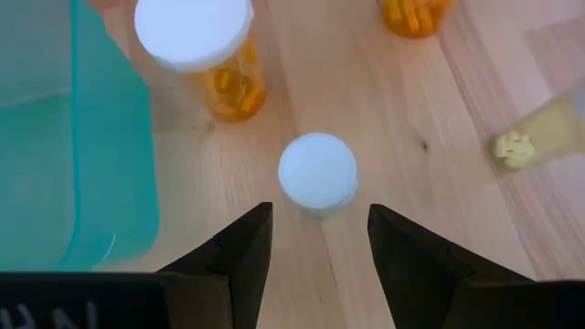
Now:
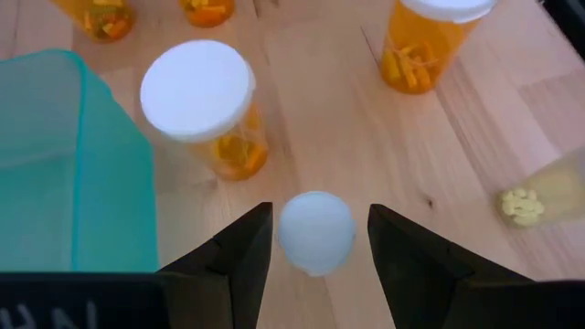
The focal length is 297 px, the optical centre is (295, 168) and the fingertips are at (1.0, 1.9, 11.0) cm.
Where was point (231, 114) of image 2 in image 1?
[228, 42]
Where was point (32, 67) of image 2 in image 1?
out of view
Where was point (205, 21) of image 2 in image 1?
out of view
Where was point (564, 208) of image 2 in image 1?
[555, 150]
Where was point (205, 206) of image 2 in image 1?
[202, 153]
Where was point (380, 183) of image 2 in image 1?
[377, 127]
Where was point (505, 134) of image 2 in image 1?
[504, 79]
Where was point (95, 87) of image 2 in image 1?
[88, 18]
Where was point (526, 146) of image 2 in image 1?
[524, 91]
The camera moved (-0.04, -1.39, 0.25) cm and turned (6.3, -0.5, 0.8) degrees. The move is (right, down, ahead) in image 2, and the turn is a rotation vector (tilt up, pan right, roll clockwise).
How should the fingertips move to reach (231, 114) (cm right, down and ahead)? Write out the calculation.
Same point in image 1: (228, 42)
Lens distortion: small
Corrected for the turn = (228, 42) rotated by (-6.3, 0.5, -0.8) degrees = (232, 80)
Shift in y = 80 − 114 = -34 px
Pixels from centre = 80 − 168 = -88 px
Depth = (focal length × move down − pixels from centre × move ahead) ÷ shift = (297 × (-1.39) − (-88) × 0.25) ÷ (-34) = (-412.83 − (-22)) ÷ (-34) = -390.83 ÷ (-34) = 11.5 cm
Right of the camera = (x − centre x) × depth ÷ focal length = (231 − 295) × 11.5 ÷ 297 = -2.5 cm
Down from the camera = (y − centre y) × depth ÷ focal length = (114 − 168) × 11.5 ÷ 297 = -2.1 cm
From the fingertips = (right, down, depth) − fingertips = (-2.5, -2.1, 11.5) − (1.0, 1.9, 11.0) = (-3.5, -4.0, 0.5) cm
Between the fingers? no
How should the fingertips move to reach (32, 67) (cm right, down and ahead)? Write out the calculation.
Same point in image 1: out of view, so can't triangulate
Estimated depth ≈ 13.2 cm
Right of the camera ≈ -11.8 cm
Down from the camera ≈ -4.6 cm
From the fingertips = (right, down, depth) − fingertips = (-11.8, -4.6, 13.2) − (1.0, 1.9, 11.0) = (-12.8, -6.5, 2.2) cm
Between the fingers? no
